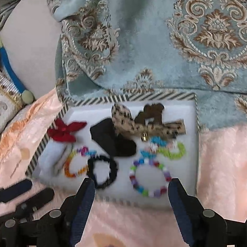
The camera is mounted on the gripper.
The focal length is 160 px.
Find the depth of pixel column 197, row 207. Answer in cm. 7.3
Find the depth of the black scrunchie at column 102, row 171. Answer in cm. 27.8
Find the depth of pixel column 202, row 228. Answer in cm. 6.0
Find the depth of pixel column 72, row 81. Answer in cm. 45.3
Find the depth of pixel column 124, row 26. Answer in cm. 32.7
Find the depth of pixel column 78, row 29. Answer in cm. 36.9
